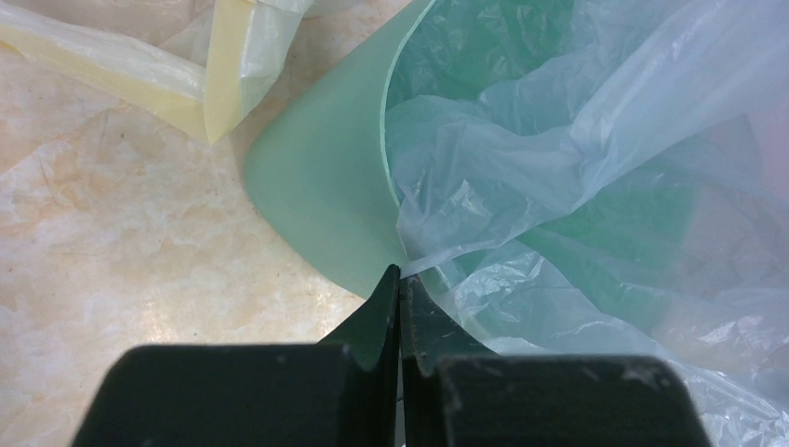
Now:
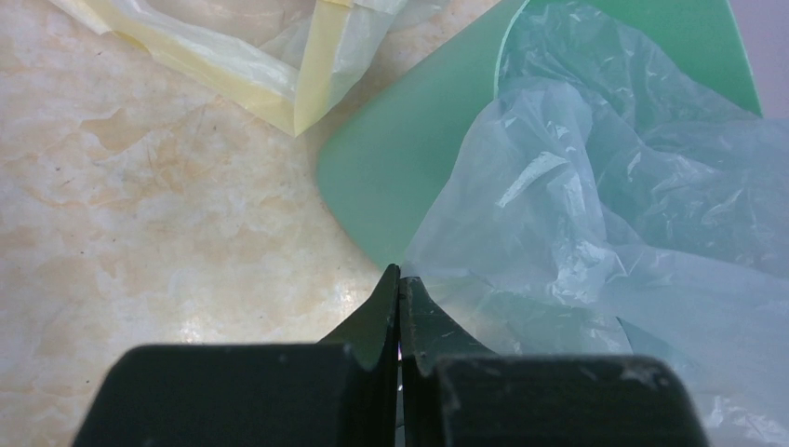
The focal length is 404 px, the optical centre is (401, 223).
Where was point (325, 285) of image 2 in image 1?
[264, 294]
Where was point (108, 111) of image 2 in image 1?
out of view
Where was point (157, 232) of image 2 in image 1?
[64, 256]
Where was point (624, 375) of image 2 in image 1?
on the gripper
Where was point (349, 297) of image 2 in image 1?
[291, 303]
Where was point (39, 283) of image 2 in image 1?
out of view
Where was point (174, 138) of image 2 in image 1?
[73, 150]
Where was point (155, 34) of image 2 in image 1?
[24, 35]
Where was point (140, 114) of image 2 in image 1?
[27, 125]
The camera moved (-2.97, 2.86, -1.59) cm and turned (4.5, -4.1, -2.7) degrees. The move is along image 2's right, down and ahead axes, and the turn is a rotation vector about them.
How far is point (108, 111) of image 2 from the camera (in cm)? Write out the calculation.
In image 1: out of view, so can't triangulate
Estimated depth: about 29.9 cm
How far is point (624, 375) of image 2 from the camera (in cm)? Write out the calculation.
In image 1: it moves with the camera, so can't triangulate
Estimated depth: about 3.2 cm
